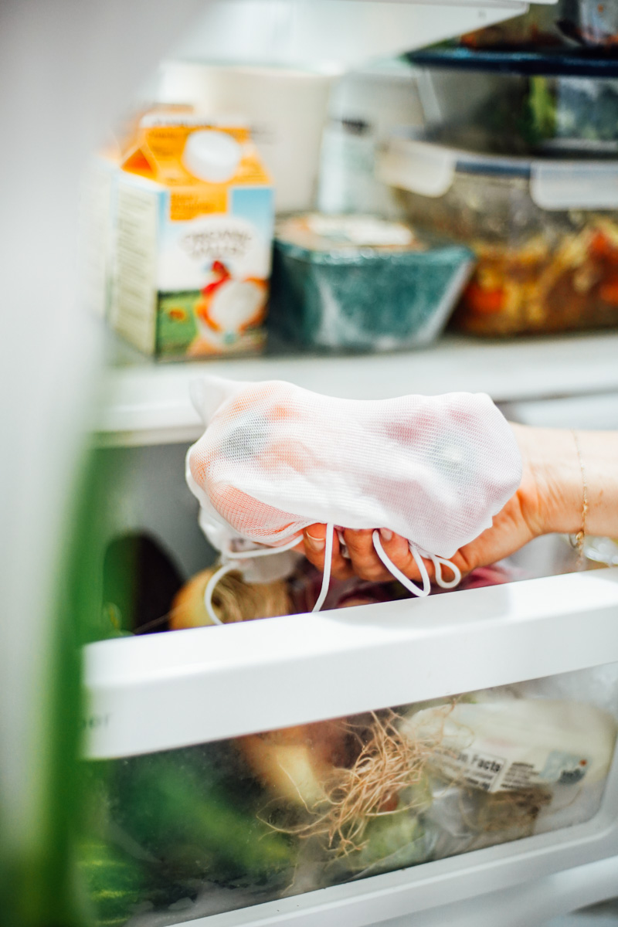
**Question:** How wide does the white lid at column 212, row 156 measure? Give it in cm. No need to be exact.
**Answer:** 4 cm

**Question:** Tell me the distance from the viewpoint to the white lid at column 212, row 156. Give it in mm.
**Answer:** 759 mm

